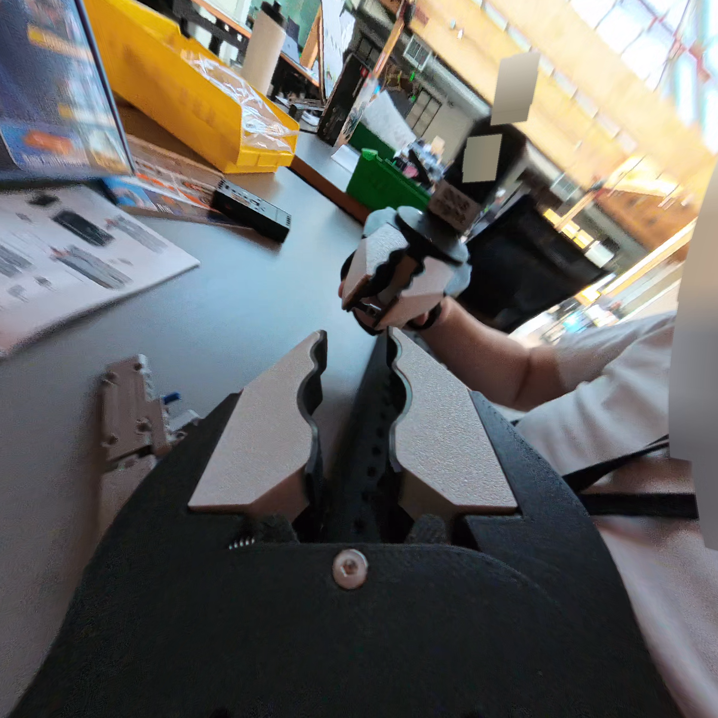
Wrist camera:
Work out how far point (290, 248) is from the camera's viewpoint. Tell me briefly.
It's about 465 millimeters away.
camera to point (18, 660) distance pls
Tell me briefly.
Roughly 115 millimeters.
Figure out whether point (31, 694) or point (279, 352) is nearer the camera. Tell me briefly.
It's point (31, 694).
Tell me the distance between the camera and point (298, 325). Tell me briefly.
Maybe 348 millimeters.
How much more distant than point (285, 512) is point (699, 27)? Tell me briefly.
It's 4057 millimeters deeper.
Point (18, 660) is how far from point (31, 694)? Tell me briefly.
Straight line: 131 millimeters.
Point (699, 27) and point (279, 352): distance? Tell me briefly.
Estimated: 7594 millimeters.
